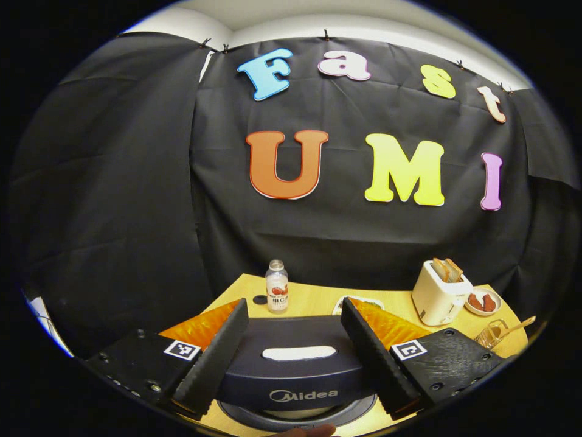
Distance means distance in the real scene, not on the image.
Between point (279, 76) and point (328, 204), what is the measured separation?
2.272 feet

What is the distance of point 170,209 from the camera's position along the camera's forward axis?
0.681 m

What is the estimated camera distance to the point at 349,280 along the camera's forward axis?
75.2 cm

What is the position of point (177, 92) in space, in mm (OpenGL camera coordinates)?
(-515, 629, -566)

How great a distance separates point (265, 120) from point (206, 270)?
0.812 meters

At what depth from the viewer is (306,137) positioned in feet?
2.240

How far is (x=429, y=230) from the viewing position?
653 mm

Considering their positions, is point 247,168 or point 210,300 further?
point 210,300

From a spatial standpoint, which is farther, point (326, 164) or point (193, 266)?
point (193, 266)

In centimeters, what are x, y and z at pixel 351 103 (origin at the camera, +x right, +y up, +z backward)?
(23.5, 53.1, -62.5)

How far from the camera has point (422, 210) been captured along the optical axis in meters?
0.654

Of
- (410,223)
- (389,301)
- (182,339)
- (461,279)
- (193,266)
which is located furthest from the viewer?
(193,266)

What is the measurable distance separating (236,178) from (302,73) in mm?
607

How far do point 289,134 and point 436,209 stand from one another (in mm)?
698

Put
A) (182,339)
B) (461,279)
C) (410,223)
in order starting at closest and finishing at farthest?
(182,339) < (461,279) < (410,223)

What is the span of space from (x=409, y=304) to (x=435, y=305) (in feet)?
0.533

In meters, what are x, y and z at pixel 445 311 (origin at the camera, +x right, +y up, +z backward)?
(0.415, -0.291, -0.338)

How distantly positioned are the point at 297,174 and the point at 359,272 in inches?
20.33

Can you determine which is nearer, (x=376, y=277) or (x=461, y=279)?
(x=461, y=279)

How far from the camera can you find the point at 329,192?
0.707 m

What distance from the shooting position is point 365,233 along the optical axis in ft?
2.327

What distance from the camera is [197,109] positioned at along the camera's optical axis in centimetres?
69.7

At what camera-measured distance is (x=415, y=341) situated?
2.47 inches
